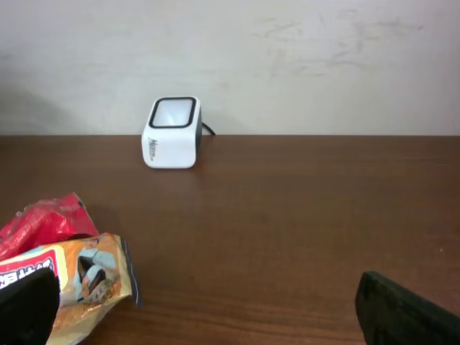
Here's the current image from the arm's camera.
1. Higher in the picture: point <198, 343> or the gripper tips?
the gripper tips
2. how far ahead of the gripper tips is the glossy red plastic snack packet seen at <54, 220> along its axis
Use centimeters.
about 20.7 centimeters
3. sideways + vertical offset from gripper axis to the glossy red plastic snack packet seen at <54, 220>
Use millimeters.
left by 164 millimeters and down by 115 millimeters
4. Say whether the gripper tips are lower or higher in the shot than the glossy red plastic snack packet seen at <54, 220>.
lower
